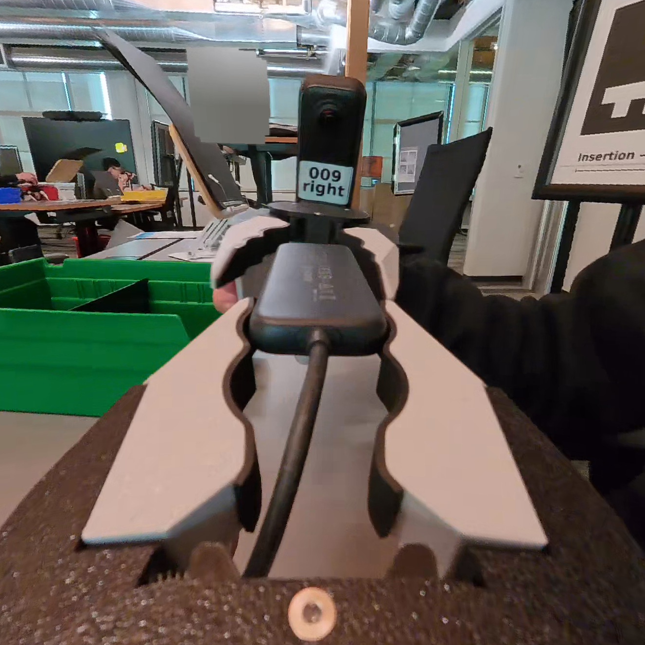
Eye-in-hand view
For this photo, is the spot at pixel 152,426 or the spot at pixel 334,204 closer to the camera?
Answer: spot at pixel 152,426
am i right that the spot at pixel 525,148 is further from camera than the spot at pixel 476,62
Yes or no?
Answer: No.
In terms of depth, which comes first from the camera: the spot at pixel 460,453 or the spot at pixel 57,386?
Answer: spot at pixel 460,453
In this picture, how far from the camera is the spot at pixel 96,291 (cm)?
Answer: 50.6
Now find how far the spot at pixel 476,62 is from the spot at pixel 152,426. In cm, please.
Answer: 641.6
